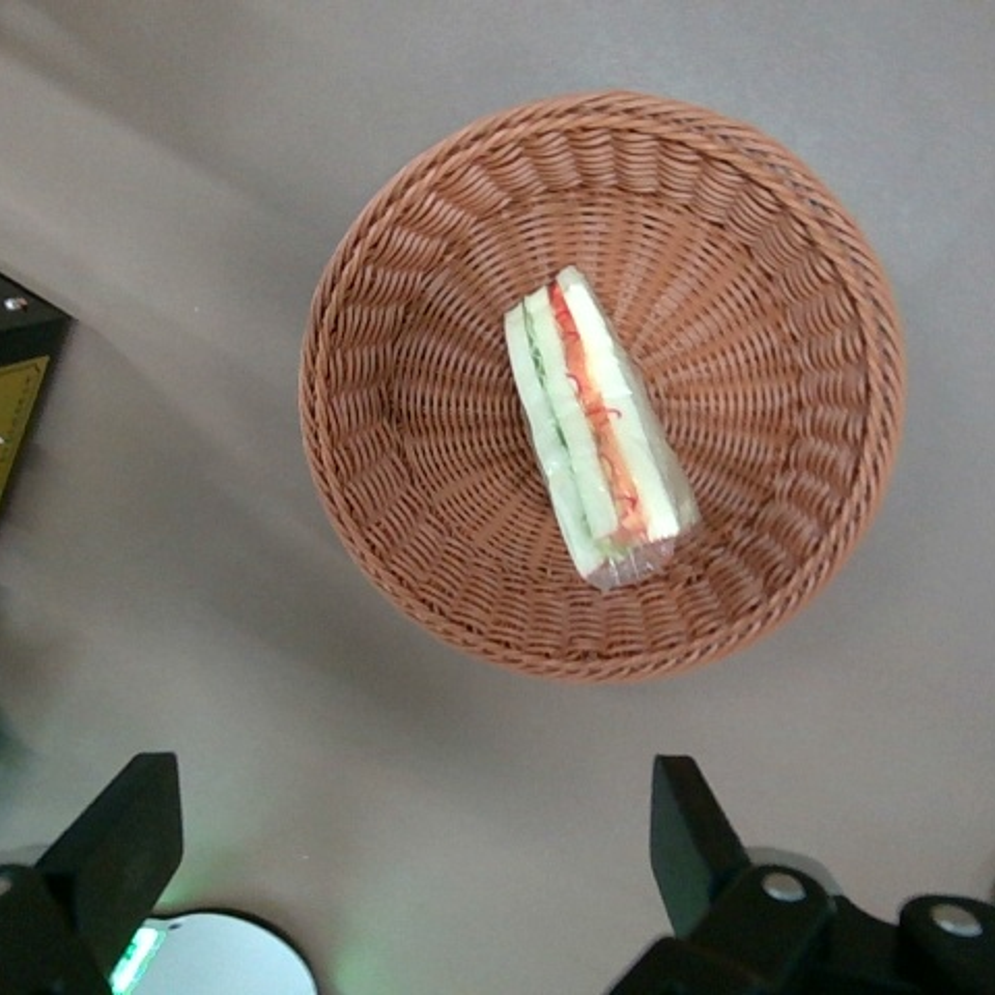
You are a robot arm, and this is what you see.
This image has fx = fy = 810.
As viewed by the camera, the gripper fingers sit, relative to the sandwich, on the left.
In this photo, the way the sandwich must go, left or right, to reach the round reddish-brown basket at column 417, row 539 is left.
